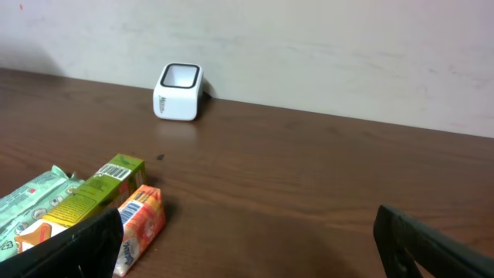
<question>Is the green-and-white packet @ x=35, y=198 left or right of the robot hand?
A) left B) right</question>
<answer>A</answer>
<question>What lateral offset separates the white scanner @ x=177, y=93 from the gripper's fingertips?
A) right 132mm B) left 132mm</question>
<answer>B</answer>
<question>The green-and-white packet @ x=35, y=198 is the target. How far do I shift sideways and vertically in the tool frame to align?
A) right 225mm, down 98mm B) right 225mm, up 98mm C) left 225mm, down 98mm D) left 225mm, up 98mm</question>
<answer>C</answer>
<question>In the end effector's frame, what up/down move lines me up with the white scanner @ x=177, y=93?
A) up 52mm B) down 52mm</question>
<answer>B</answer>
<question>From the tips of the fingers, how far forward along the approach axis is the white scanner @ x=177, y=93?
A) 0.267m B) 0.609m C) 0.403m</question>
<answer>C</answer>
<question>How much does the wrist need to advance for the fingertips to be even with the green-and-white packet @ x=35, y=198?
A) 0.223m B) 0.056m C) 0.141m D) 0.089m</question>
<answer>C</answer>
